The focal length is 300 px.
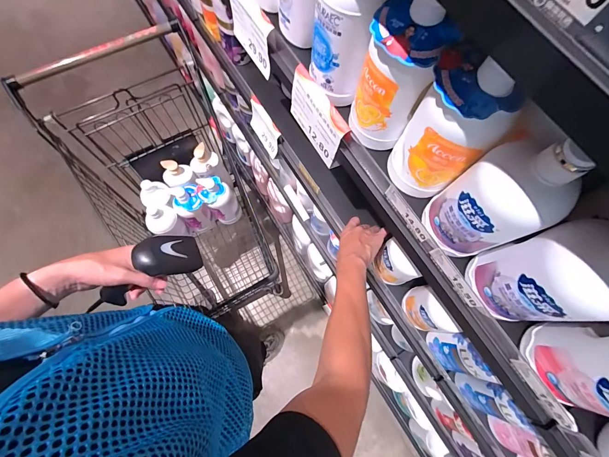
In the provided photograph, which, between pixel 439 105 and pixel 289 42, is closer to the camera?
pixel 439 105

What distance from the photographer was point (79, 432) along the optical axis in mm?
191

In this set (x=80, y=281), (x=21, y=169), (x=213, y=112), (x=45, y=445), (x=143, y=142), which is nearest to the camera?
(x=45, y=445)

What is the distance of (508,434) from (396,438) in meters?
1.033

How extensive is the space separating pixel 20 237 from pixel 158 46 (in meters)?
1.343

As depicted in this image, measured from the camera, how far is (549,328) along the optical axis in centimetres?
37.4

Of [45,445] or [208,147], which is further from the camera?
[208,147]

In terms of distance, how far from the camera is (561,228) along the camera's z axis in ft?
0.973

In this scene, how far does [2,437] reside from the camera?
0.536ft

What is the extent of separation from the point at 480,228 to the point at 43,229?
6.564 feet

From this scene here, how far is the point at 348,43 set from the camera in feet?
1.265

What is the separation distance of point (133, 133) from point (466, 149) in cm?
90.4

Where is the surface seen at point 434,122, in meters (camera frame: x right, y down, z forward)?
(0.141, -0.115, 0.324)

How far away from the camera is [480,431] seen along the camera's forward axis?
640mm

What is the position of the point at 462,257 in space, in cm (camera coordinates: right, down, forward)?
(22.8, 4.2, 43.2)

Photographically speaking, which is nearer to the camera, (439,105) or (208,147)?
(439,105)

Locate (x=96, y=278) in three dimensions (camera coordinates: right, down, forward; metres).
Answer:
(-0.301, 0.072, 0.433)

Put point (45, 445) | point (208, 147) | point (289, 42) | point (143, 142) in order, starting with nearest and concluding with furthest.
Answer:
point (45, 445), point (289, 42), point (143, 142), point (208, 147)

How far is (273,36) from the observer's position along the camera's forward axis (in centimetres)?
50.1

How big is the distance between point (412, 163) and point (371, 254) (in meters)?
0.227

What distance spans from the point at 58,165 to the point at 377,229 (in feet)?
6.411

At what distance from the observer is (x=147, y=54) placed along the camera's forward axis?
6.156 feet

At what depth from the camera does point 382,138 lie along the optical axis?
0.448 metres
